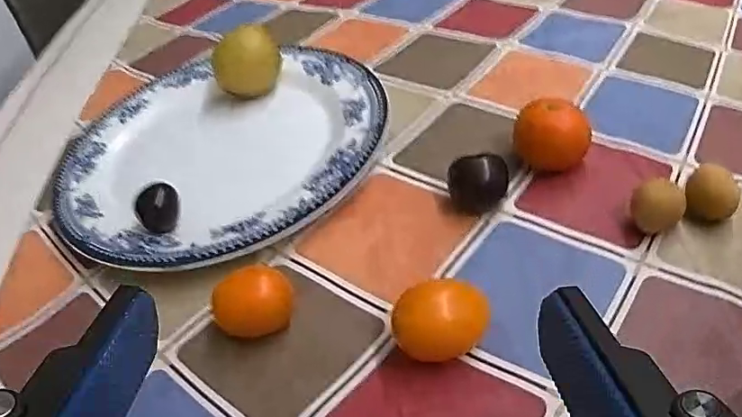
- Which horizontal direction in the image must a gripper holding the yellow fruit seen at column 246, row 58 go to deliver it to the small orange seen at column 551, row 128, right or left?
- Right.
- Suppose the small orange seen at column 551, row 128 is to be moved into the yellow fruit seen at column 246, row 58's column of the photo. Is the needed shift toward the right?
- No.
